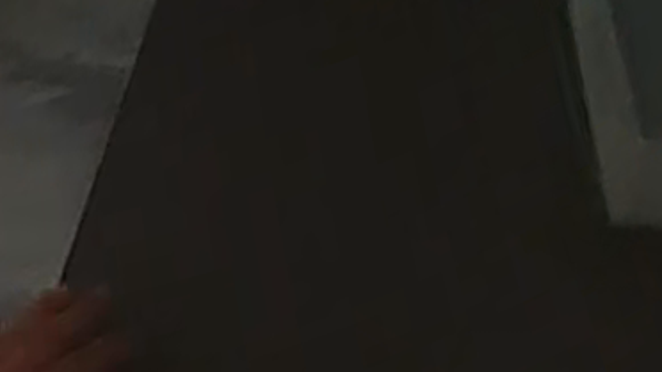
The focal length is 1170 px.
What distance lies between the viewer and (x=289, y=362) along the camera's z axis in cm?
53.4

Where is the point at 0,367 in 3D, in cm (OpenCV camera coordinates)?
(-14.5, 8.0, 51.2)

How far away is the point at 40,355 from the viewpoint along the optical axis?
0.517 meters

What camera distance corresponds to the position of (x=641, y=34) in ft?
2.226

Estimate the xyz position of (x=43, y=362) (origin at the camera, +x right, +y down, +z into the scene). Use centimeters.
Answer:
(-12.7, 7.8, 51.5)

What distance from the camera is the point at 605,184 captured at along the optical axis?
2.119 ft

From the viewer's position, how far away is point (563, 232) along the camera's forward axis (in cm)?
63.9

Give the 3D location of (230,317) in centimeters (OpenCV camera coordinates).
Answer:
(-4.4, 5.8, 51.5)

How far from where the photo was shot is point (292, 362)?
0.535m

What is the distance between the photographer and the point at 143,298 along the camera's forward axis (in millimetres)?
513

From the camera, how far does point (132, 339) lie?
51.2 centimetres

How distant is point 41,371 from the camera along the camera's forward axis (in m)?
0.509
